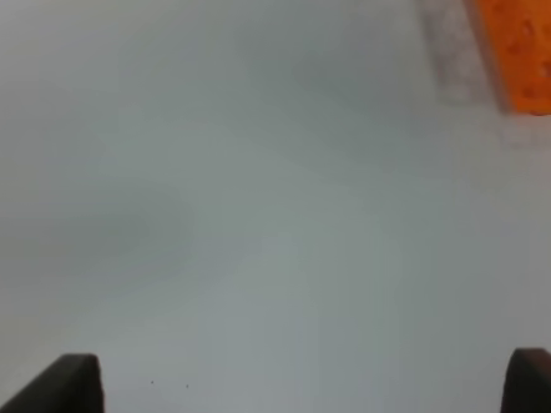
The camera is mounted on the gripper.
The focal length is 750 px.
Question: Now find how far the spot at (468, 45) is from the spot at (425, 393). (Unit: cm) Leave out the unit.
Answer: 23.5

Question: What's the z-distance of the spot at (425, 393) from the camera, in cm? Leave out the unit.
Answer: 35.4

Question: How far off is the spot at (348, 363) from whoever took this picture, in cm? Leave out the unit.
Answer: 36.3

Question: Calculate the distance from the spot at (348, 363) to the spot at (490, 21). (Unit: cm) Leave out the unit.
Answer: 24.9

Question: The spot at (11, 295) vs the spot at (468, 45): is the first one farther from the camera?
Answer: No

Question: Identify whichever of the spot at (490, 21) and the spot at (218, 317) lies farther from the camera.
Answer: spot at (490, 21)

Question: how far is the spot at (11, 295) from the spot at (218, 317) in real life
(Unit: cm) Leave out the unit.
Answer: 10.2

Question: I'd like the distance from the camera to the spot at (238, 340). (Unit: cm) Leave out the unit.
Answer: 36.7

